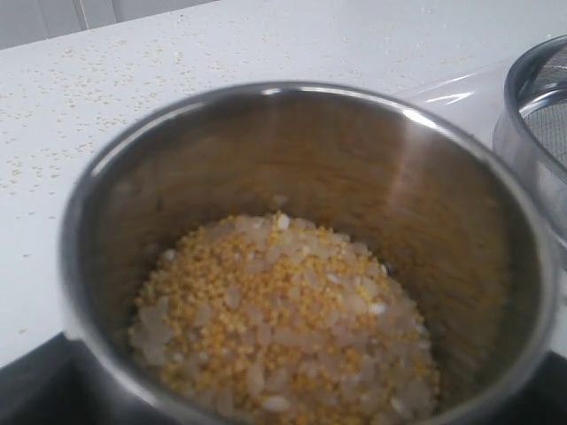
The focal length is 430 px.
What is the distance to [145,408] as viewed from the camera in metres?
0.057

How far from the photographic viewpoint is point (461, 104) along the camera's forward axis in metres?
0.309

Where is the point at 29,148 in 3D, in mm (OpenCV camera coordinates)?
(-155, -27, 270)

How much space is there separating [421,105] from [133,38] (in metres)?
0.254

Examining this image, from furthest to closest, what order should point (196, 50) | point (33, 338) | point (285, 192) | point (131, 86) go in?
point (196, 50) → point (131, 86) → point (33, 338) → point (285, 192)

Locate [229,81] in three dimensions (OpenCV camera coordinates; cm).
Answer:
(-4.1, -8.7, 33.9)

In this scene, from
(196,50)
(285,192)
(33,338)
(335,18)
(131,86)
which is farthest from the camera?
(335,18)

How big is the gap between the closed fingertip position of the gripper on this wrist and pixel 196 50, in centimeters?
30.9

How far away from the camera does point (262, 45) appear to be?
387 millimetres

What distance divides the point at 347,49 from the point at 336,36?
2.6cm

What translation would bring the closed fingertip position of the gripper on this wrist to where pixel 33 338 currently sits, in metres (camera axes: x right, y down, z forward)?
(-0.104, 0.028, 0.061)

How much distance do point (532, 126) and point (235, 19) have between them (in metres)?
0.284

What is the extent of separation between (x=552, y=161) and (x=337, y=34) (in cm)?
26.7

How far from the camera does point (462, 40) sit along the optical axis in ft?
1.331

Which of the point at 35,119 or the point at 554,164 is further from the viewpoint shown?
the point at 35,119

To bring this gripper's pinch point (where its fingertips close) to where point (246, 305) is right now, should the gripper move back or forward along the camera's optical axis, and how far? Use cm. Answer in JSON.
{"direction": "back", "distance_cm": 2.4}

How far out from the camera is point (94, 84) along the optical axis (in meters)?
0.327

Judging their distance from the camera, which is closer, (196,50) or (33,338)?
(33,338)

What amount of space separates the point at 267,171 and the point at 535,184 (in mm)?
145

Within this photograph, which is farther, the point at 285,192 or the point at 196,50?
the point at 196,50

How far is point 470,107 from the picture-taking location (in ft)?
1.003

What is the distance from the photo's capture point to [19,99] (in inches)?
12.18

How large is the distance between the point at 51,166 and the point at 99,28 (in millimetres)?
194

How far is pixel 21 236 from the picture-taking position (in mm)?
219

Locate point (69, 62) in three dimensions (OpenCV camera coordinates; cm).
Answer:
(-17.0, -10.4, 35.1)

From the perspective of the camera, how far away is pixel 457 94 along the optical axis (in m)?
0.320

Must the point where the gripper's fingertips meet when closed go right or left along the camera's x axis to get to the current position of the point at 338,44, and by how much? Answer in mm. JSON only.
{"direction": "right", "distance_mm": 49}
